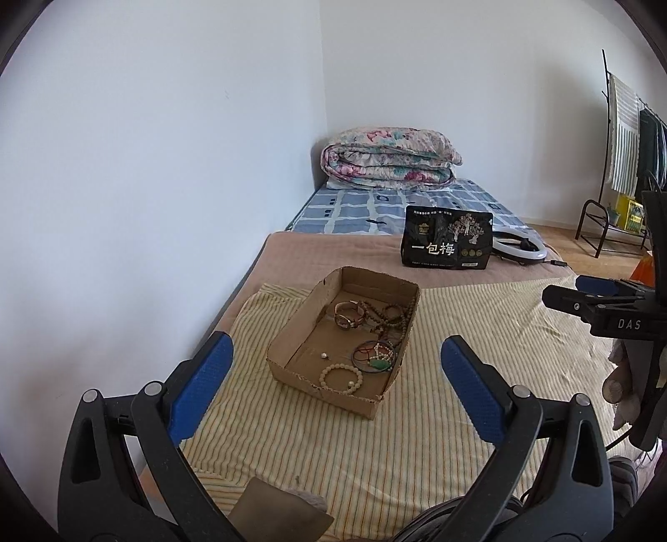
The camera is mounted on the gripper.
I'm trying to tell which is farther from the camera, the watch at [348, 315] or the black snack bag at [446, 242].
The black snack bag
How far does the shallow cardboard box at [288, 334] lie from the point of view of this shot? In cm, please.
37.9 centimeters
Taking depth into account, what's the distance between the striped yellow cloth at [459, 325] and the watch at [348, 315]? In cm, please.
21.2 centimeters
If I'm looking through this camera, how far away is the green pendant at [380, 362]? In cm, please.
37.0 centimeters
